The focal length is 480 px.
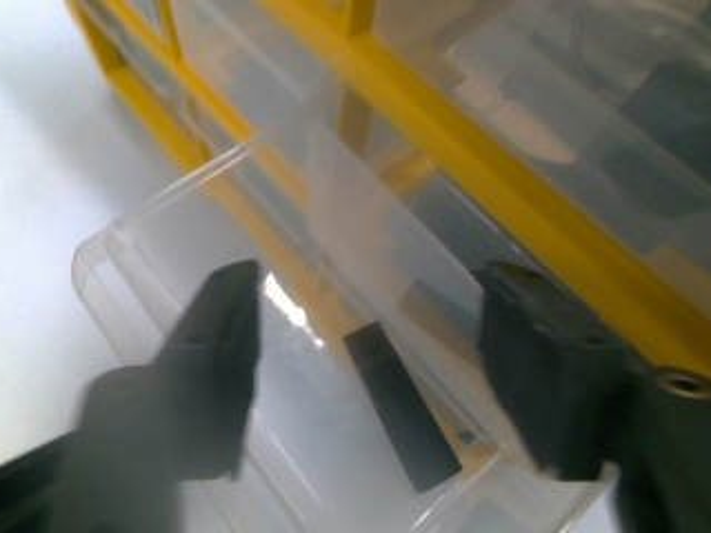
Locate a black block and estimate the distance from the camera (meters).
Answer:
(403, 405), 0.175 meters

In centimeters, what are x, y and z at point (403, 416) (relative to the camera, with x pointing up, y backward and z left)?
(-5.4, -17.4, -1.7)

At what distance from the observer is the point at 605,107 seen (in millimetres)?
97

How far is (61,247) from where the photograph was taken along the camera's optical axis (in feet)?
1.055

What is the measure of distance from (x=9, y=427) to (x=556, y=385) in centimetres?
31.7

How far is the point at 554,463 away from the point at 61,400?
0.973 ft

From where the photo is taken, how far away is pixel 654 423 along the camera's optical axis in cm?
6.2

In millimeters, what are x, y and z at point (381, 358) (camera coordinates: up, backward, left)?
(-34, -179, -9)

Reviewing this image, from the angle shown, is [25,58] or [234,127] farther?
[25,58]

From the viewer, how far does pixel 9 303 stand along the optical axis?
0.991 ft

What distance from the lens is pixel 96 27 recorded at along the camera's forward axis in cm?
32.6

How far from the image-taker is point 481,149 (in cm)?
11.9

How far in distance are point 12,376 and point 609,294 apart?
326 millimetres

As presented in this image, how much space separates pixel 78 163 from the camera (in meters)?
0.350

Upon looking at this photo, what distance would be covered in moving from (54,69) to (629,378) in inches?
18.22

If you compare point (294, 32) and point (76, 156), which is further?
point (76, 156)

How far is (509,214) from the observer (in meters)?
0.119

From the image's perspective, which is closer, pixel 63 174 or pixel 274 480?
pixel 274 480
